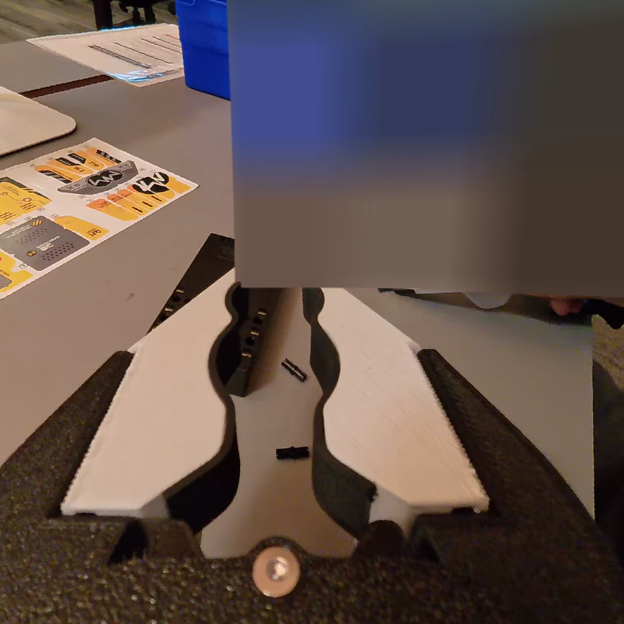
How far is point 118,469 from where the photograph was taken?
66 mm

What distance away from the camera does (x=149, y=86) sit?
504 millimetres

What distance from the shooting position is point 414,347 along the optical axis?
0.325 ft

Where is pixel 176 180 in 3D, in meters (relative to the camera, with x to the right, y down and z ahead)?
(-0.126, -0.120, 0.360)

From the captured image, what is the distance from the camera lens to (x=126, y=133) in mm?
405

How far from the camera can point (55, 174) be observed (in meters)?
0.329

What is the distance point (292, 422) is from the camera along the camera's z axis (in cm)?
21.5

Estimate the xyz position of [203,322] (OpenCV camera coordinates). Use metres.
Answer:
(-0.029, 0.003, 0.102)

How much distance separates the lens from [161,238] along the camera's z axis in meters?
0.299

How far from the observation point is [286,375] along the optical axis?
235 mm

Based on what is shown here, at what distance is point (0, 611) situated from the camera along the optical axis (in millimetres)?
48

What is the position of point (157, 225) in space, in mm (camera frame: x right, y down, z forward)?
(-123, -67, 309)
